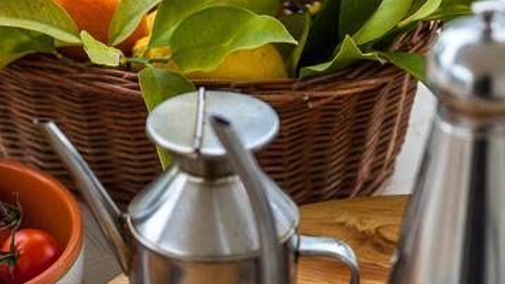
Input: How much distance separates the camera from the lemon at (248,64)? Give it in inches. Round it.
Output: 46
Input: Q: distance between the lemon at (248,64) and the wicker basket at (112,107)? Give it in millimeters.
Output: 69
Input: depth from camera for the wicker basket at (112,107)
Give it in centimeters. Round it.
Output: 118
